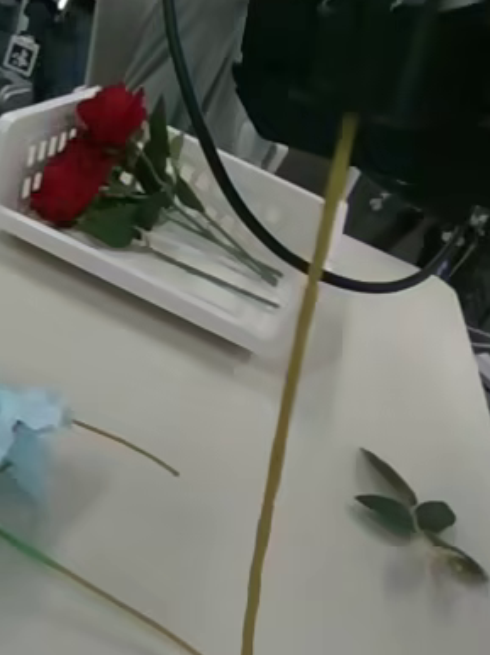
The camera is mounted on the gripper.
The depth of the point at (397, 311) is 946 mm.
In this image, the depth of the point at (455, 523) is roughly 605 mm.
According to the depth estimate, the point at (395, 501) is 584 mm from the camera.
